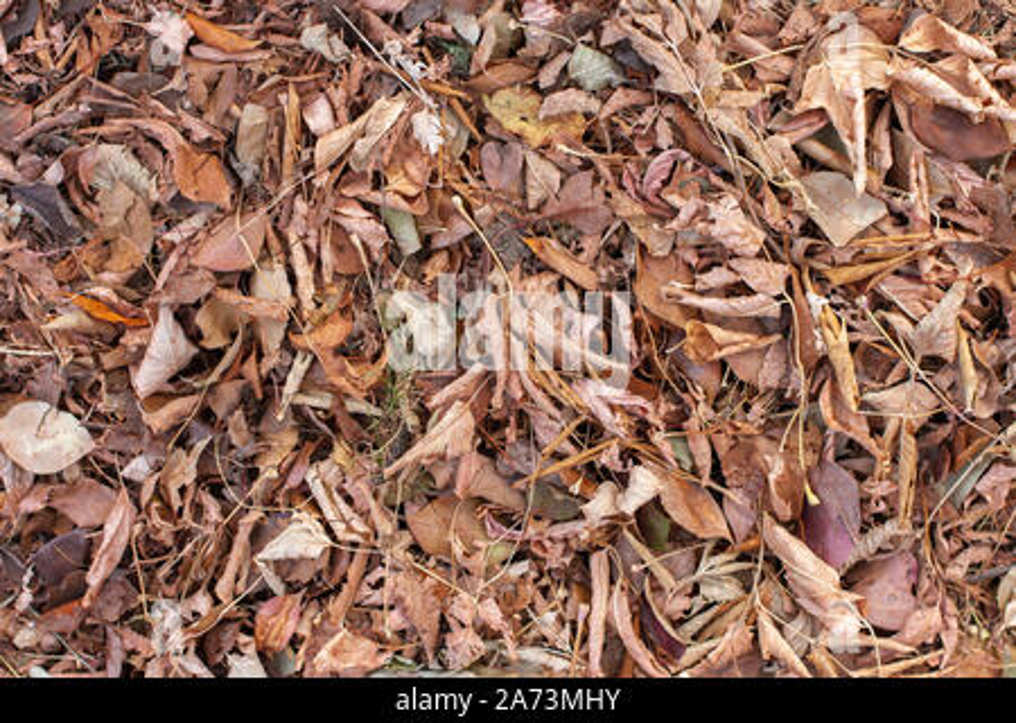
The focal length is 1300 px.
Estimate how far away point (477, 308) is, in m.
0.694
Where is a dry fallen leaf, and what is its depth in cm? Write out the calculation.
Pixel: (163, 355)
Endpoints: (143, 398), (177, 321)
Size in pixels = √((177 - 143)² + (398 - 321)²) = 84 px
Physical size ≈ 4.5 cm
Depth = focal length · physical size / size in pixels = 1300 · 4.5 / 84 = 69.6 cm
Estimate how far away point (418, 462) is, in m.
0.690
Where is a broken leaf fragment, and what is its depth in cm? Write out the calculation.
Pixel: (529, 116)
Endpoints: (484, 98), (581, 136)
Size in pixels = √((581 - 484)² + (136 - 98)²) = 104 px
Physical size ≈ 5.6 cm
Depth = focal length · physical size / size in pixels = 1300 · 5.6 / 104 = 70.0 cm
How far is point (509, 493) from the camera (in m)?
0.698
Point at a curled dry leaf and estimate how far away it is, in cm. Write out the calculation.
Pixel: (816, 586)
Endpoints: (764, 516), (854, 642)
Size in pixels = √((854 - 764)² + (642 - 516)²) = 155 px
Physical size ≈ 8.0 cm
Depth = focal length · physical size / size in pixels = 1300 · 8.0 / 155 = 67.1 cm
